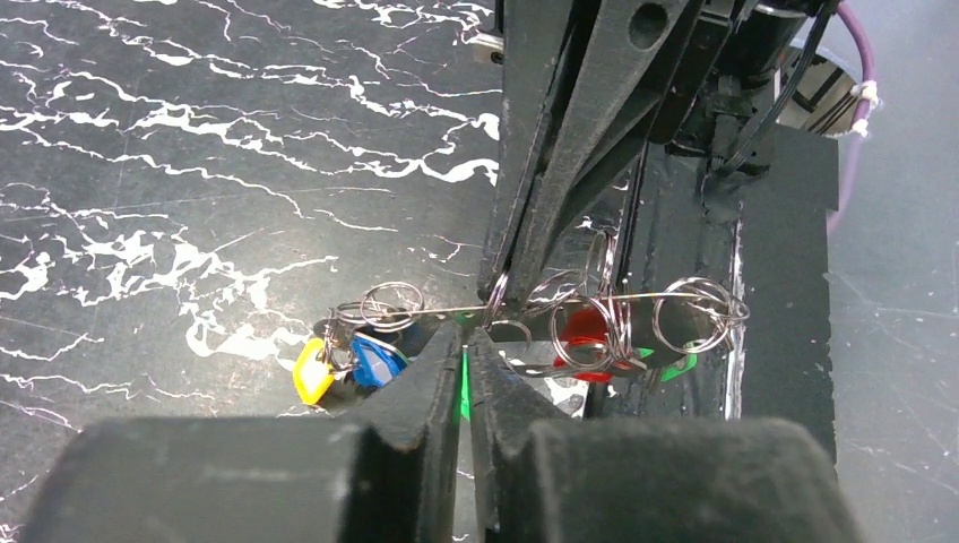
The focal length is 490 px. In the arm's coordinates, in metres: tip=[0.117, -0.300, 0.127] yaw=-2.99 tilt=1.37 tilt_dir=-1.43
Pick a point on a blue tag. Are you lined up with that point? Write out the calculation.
Blue tag: at (381, 361)
Spot straight below the gripper: (456, 415)
Error right in the image ≈ -0.029 m
Error up in the image ≈ 0.002 m
Image right, in the arm's axes = (cos(yaw), sin(yaw)) = (cos(-2.99), sin(-2.99)) = (-0.989, -0.151)
Image up, in the arm's axes = (-sin(yaw), cos(yaw)) = (0.151, -0.989)
Move = error right × image right + error up × image up = -0.029 × (-0.989, -0.151) + 0.002 × (0.151, -0.989) = (0.029, 0.002) m
Goal = tip + move = (0.117, -0.300) + (0.029, 0.002) = (0.146, -0.298) m
Distance to move = √(0.029² + 0.002²) = 0.029 m
Lined up (within 0.02 m)? 0.029 ≥ 0.02, so no
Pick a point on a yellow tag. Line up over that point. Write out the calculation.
Yellow tag: at (311, 370)
Spot straight below the gripper: (456, 415)
Error right in the image ≈ -0.073 m
Error up in the image ≈ 0.018 m
Image right, in the arm's axes = (cos(yaw), sin(yaw)) = (cos(-2.99), sin(-2.99)) = (-0.989, -0.151)
Image up, in the arm's axes = (-sin(yaw), cos(yaw)) = (0.151, -0.989)
Move = error right × image right + error up × image up = -0.073 × (-0.989, -0.151) + 0.018 × (0.151, -0.989) = (0.075, -0.007) m
Goal = tip + move = (0.117, -0.300) + (0.075, -0.007) = (0.192, -0.307) m
Distance to move = √(0.075² + (-0.007)²) = 0.075 m
Lined up to begin with (within 0.02 m)? 0.075 ≥ 0.02, so no
